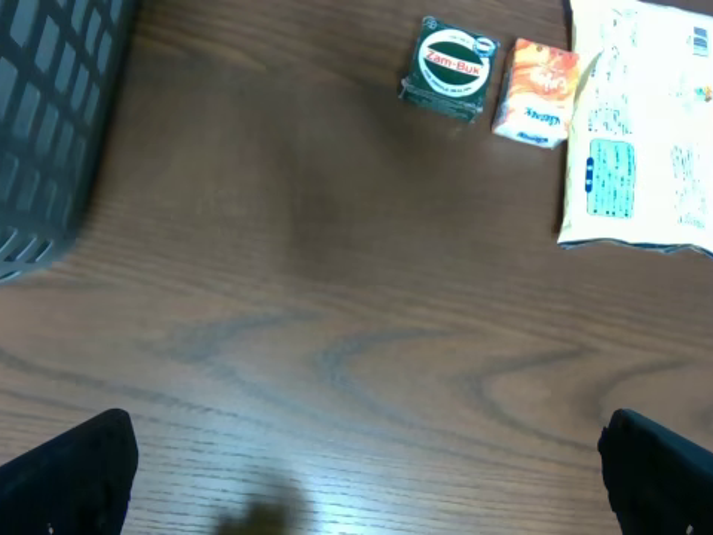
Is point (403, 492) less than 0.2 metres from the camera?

no

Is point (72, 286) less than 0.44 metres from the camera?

yes

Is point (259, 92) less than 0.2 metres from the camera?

no

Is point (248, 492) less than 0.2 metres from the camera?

no

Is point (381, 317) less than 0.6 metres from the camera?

yes

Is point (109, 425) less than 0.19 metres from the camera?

yes

